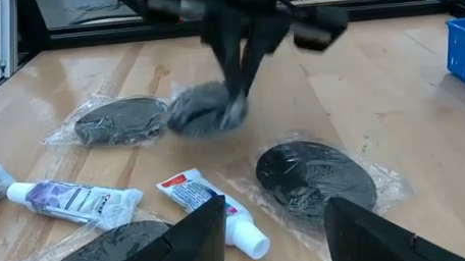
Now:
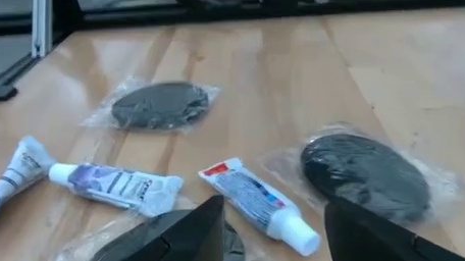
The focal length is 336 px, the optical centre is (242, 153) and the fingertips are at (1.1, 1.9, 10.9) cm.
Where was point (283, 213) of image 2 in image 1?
[235, 219]
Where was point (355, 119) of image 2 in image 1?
[311, 126]
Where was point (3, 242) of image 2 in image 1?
out of view
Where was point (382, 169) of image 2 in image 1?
[333, 173]
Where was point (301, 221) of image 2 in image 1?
[252, 226]
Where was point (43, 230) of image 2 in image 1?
out of view
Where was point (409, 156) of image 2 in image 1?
[359, 159]
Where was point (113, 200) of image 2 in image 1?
[71, 216]
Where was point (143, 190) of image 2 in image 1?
[101, 204]
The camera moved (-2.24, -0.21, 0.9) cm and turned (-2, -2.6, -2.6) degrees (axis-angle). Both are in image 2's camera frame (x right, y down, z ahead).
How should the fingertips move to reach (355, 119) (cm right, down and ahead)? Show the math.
In image 1: (311, 126)
Lens distortion: small
Without the rotation = (311, 126) rotated by (2, 2.6, 2.6) degrees = (329, 117)
Parallax in x = 329 - 355 = -26 px
Pixels from centre = 329 - 242 = 87 px
Depth = (focal length * move right - pixels from centre * move ahead) / parallax = (336 * (-2.24) - 87 * 0.9) / (-26) = (-752.64 - 78.3) / (-26) = -830.94 / (-26) = 32.0 cm
Right of the camera = (x - centre x) * depth / focal length = (355 - 242) * 32.0 / 336 = 10.8 cm
Down from the camera = (y - centre y) * depth / focal length = (119 - 153) * 32.0 / 336 = -3.2 cm
Offset = (right, down, depth) - fingertips = (10.8, -3.2, 32.0) - (1.1, 1.9, 10.9) = (9.7, -5.1, 21.1) cm
Is that point where the fingertips would close? no
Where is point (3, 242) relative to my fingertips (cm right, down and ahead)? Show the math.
In image 1: out of view, so can't triangulate
Depth ≈ 22.2 cm
Right of the camera ≈ -16.0 cm
Down from the camera ≈ 5.9 cm
Offset = (right, down, depth) - fingertips = (-16.0, 5.9, 22.2) - (1.1, 1.9, 10.9) = (-17.1, 4.0, 11.3) cm
Is that point where the fingertips would close? no
